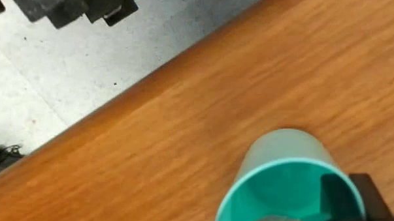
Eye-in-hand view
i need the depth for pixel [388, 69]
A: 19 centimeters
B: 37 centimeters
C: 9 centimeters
A
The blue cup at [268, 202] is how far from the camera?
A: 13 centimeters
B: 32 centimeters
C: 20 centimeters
C
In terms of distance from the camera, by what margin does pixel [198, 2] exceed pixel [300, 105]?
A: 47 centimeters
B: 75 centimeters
B
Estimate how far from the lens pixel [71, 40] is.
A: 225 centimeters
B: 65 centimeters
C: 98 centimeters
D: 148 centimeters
C
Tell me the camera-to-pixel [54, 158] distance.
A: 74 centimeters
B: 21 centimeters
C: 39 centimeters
B
